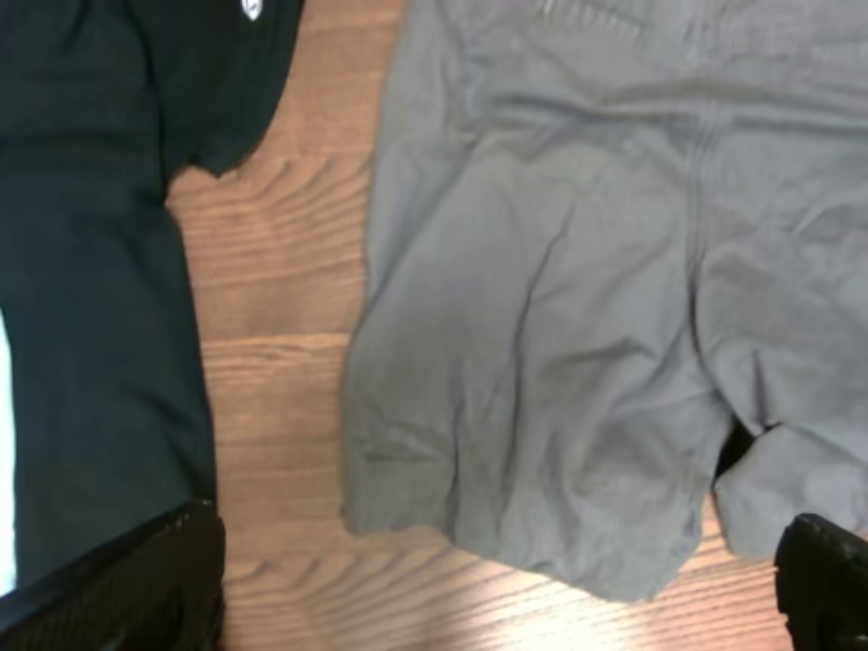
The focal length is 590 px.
For the black T-shirt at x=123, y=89 versus the grey garment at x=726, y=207, the item nearer the tool tip is the grey garment.
